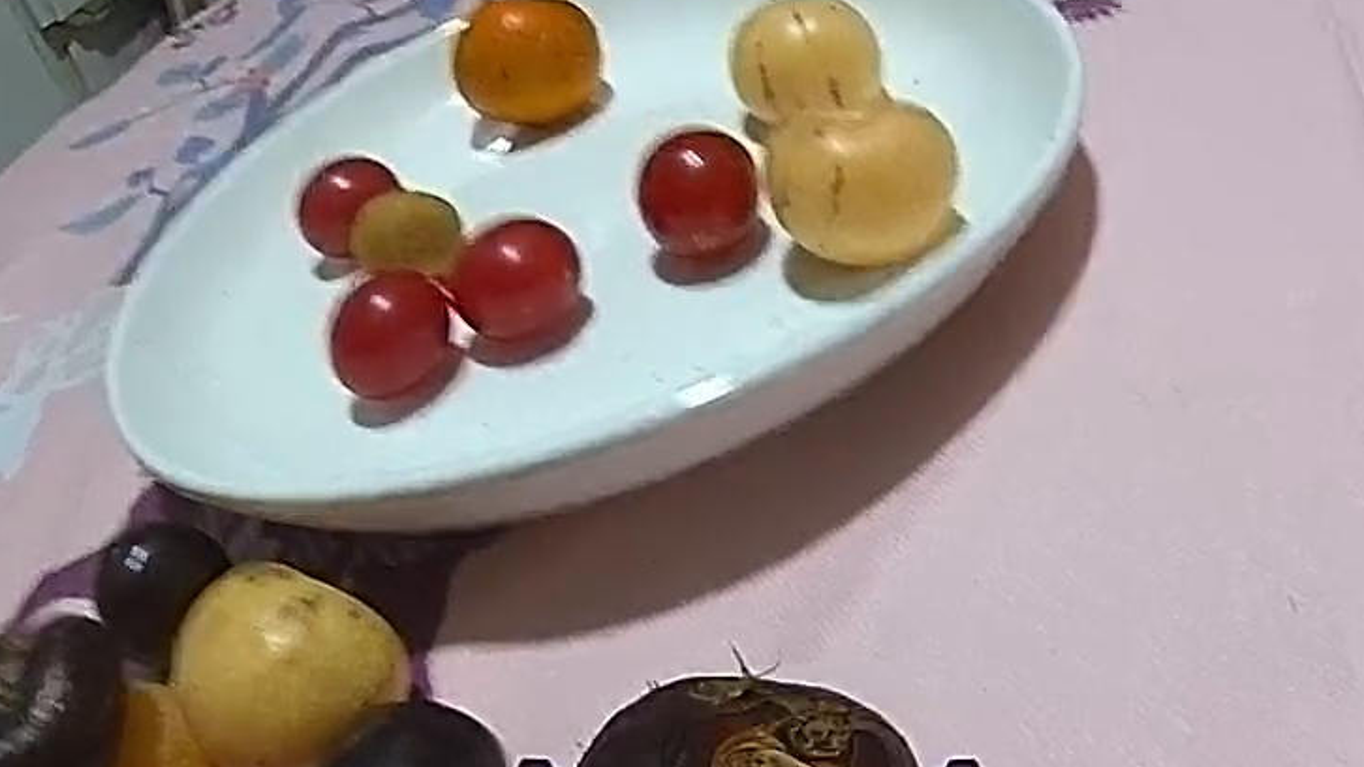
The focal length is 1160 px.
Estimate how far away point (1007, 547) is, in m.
0.195
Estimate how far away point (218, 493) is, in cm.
20.5
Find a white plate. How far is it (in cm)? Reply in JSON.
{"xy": [230, 403], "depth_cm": 27.6}
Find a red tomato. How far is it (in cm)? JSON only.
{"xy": [699, 183], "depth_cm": 25.3}
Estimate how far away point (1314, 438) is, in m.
0.190
